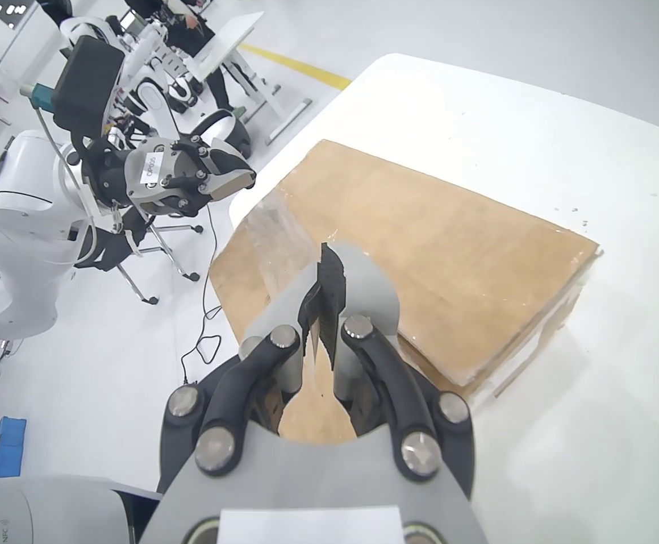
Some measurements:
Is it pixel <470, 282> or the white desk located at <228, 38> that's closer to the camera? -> Pixel <470, 282>.
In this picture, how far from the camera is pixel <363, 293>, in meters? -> ~0.1 m.
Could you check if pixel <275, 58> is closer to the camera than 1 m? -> No.
